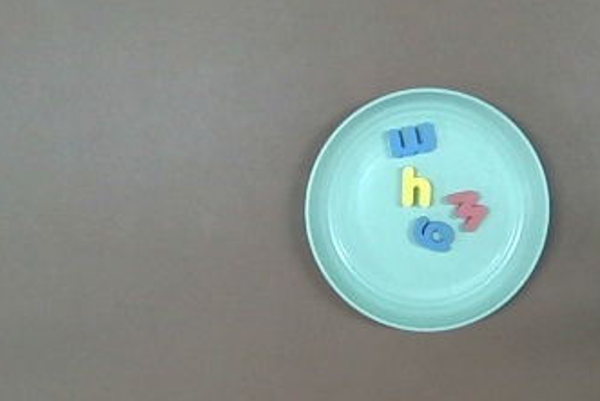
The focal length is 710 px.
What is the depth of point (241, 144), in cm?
60.1
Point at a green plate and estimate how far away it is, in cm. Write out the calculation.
Pixel: (383, 260)
Opposite edges: (305, 210), (550, 210)
Apparent span = 550 - 305 = 245 px
Actual span ≈ 20.0 cm
Depth = focal length × actual span / apparent span = 710 × 20.0 / 245 = 58.0 cm
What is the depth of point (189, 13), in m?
0.59
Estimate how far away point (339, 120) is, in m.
0.60
